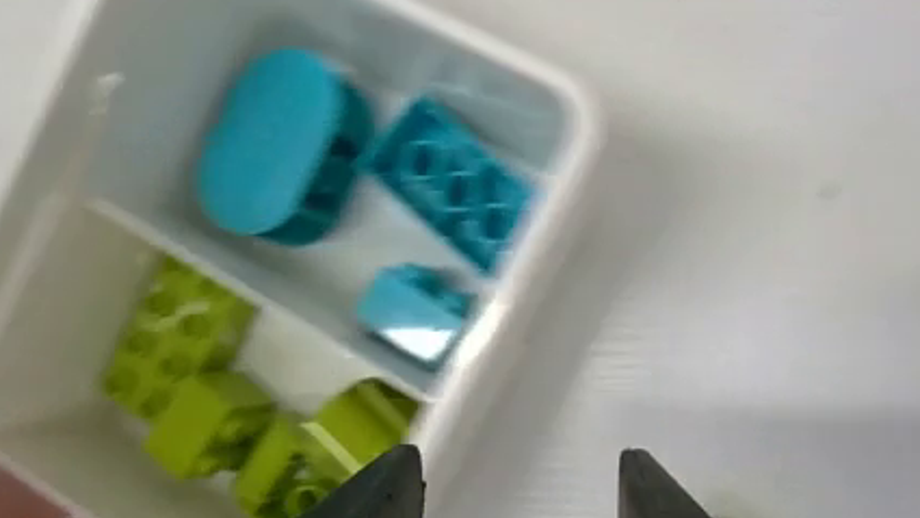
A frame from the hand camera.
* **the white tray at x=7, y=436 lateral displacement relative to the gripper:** 167 mm left
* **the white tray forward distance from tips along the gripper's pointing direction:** 71 mm
